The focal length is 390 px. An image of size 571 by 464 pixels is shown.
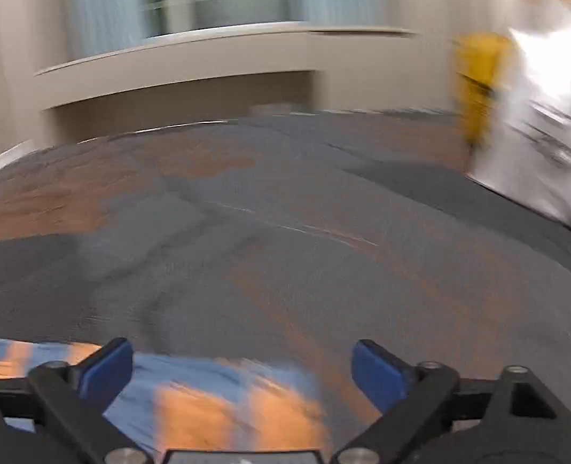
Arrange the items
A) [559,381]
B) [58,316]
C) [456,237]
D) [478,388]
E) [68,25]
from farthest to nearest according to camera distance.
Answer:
[68,25] > [456,237] > [58,316] > [559,381] > [478,388]

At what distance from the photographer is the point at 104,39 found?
6.367 ft

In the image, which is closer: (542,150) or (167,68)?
(542,150)

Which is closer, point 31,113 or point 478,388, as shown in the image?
point 478,388

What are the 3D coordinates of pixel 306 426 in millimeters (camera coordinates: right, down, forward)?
(15, 116, 216)

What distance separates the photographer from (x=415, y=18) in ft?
5.38

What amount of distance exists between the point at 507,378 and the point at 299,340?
0.746 feet

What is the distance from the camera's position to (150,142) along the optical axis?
1077 millimetres

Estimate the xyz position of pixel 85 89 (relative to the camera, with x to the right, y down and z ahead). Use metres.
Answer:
(-0.946, -0.704, 1.649)

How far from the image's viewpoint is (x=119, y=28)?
192.2cm

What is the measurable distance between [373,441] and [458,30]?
209.7cm

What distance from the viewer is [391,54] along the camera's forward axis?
170.7cm

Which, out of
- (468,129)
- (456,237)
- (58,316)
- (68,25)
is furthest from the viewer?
(68,25)

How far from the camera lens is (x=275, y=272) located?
0.39m

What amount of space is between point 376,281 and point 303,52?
157.3 centimetres

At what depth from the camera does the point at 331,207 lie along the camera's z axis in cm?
54.7

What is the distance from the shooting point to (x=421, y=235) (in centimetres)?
45.7

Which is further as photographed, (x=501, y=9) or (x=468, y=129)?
(x=501, y=9)

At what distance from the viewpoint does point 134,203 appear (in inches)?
24.12

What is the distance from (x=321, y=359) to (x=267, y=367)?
0.131 ft

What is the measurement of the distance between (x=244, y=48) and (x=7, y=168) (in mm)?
1130

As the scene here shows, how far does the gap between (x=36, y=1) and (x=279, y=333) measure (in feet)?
6.98

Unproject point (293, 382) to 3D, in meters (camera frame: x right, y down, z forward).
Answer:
(0.007, 0.100, 0.251)
